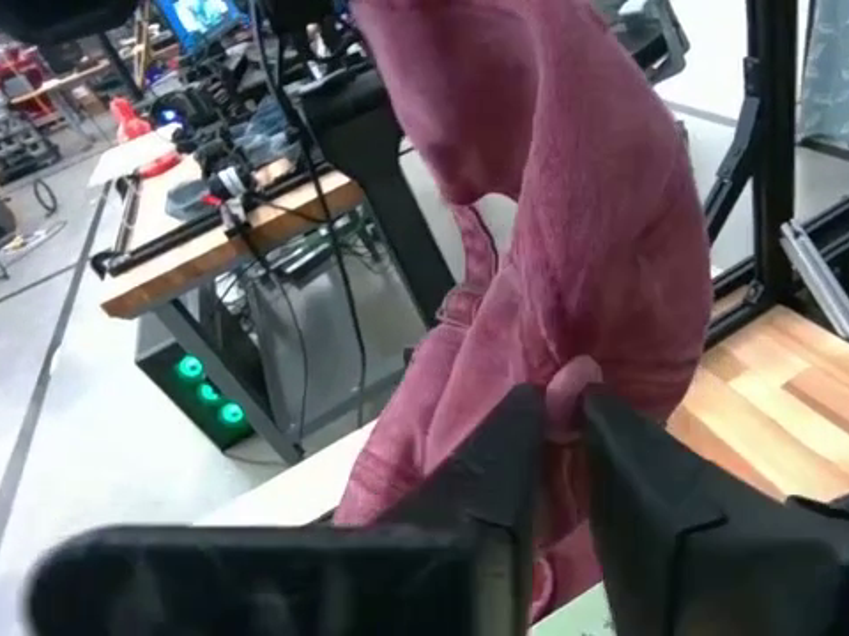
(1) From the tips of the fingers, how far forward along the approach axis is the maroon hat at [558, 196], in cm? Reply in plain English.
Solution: Along the tool axis, the maroon hat at [558, 196] sits beyond the tool tip by 1.7 cm.
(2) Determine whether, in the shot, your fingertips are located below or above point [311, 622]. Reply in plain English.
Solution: The fingertips appear above point [311, 622] in the shot.
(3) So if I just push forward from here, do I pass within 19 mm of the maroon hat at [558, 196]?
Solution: nope
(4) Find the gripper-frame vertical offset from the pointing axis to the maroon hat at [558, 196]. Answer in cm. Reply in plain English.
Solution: The TCP, moving up or down in the tool frame to center on the maroon hat at [558, 196], needs to go 4.0 cm up.
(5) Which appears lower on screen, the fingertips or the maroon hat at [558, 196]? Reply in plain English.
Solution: The fingertips are lower in the picture.
